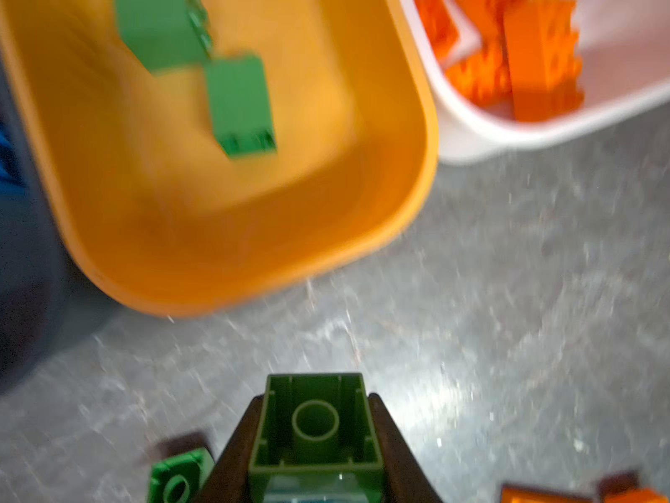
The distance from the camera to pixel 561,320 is 203 mm.
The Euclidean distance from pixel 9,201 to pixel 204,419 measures 174 mm.
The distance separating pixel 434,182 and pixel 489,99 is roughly 58 mm.
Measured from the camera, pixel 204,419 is 172 mm away.
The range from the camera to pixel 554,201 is 205 mm.
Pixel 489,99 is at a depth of 187 mm.
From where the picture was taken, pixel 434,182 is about 196 mm away.
